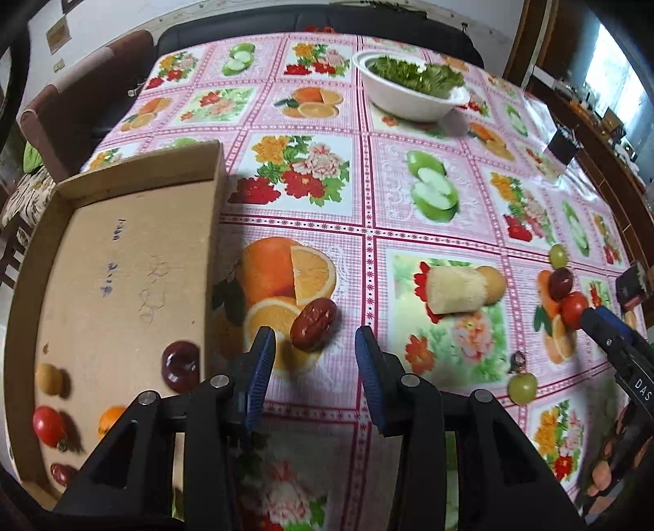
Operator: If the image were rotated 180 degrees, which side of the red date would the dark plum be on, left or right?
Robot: Right
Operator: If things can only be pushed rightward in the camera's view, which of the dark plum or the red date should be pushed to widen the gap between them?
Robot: The red date
